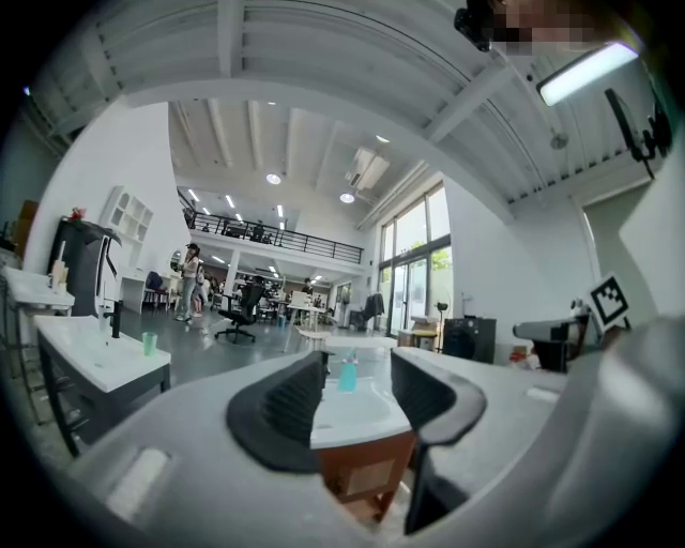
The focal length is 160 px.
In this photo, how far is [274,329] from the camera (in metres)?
3.814

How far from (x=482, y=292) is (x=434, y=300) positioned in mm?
1419

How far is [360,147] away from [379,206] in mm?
2200

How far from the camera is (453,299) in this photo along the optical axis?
9.572 feet

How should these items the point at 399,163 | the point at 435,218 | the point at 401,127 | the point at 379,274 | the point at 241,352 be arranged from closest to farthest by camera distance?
1. the point at 401,127
2. the point at 241,352
3. the point at 435,218
4. the point at 399,163
5. the point at 379,274

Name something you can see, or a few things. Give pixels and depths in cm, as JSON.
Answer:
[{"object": "far-off bottle", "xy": [348, 373], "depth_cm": 70.2}]

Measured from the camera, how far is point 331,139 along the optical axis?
433.7 cm

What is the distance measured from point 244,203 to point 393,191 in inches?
266.28

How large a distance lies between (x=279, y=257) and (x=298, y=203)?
2558 millimetres

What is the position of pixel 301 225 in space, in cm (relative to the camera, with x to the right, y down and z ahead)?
(-204.0, -188.5, 660.2)

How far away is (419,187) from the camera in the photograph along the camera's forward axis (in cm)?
429.8

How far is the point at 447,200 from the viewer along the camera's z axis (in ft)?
11.074

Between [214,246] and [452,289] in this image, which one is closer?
[452,289]

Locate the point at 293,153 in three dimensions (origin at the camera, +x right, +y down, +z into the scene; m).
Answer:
(-2.070, -4.332, 5.110)

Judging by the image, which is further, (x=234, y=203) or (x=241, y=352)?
(x=234, y=203)

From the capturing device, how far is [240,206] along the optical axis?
6.869 m

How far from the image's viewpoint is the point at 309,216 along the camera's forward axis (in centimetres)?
677.8

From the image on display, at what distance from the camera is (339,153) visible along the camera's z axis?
196.21 inches
